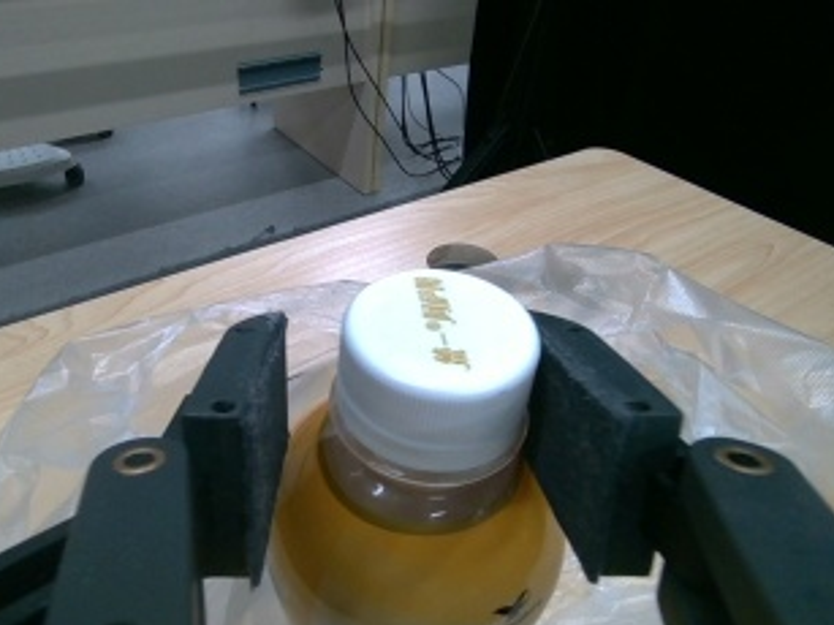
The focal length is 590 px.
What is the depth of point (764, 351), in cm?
22.7
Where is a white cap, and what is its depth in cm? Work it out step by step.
Location: (441, 335)
Opposite edges: (341, 356), (531, 386)
Size in pixels = √((531 − 341)² + (386 − 356)²) = 192 px
Real size ≈ 2.5 cm
Depth = focal length × real size ÷ size in pixels = 590 × 2.5 ÷ 192 = 7.7 cm
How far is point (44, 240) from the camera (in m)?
1.47
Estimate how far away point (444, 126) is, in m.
1.71
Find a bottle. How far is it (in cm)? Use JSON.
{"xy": [417, 539], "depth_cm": 8.1}
